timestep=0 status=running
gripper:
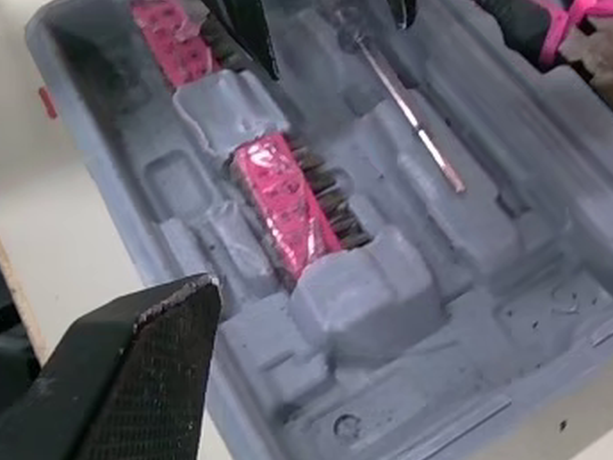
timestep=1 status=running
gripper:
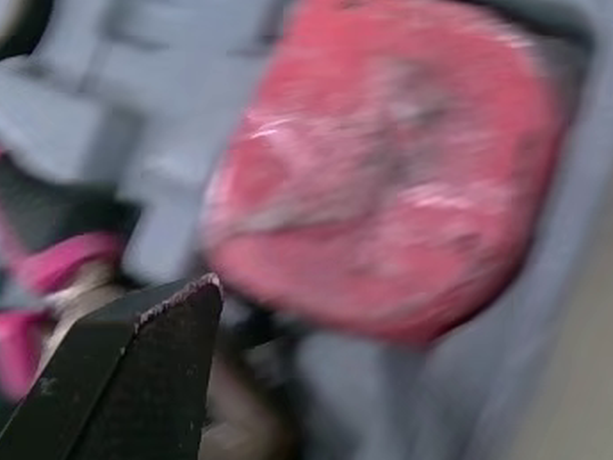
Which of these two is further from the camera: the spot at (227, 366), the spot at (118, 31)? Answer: Between the spot at (227, 366) and the spot at (118, 31), the one lying at greater depth is the spot at (118, 31).
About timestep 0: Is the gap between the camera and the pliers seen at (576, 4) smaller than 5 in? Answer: no
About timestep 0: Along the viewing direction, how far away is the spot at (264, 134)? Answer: The depth of the spot at (264, 134) is 8.7 in.
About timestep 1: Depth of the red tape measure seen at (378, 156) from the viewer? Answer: The depth of the red tape measure seen at (378, 156) is 4.3 in.
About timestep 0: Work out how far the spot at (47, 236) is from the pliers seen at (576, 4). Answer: The actual distance between the spot at (47, 236) and the pliers seen at (576, 4) is close to 7.5 in.
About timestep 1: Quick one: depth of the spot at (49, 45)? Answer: Relative to the camera, the spot at (49, 45) sits at a depth of 7.1 in.
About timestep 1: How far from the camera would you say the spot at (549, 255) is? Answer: In camera coordinates, the spot at (549, 255) has a depth of 3.9 in.
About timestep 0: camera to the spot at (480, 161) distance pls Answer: The spot at (480, 161) has a depth from the camera of 8.3 in.
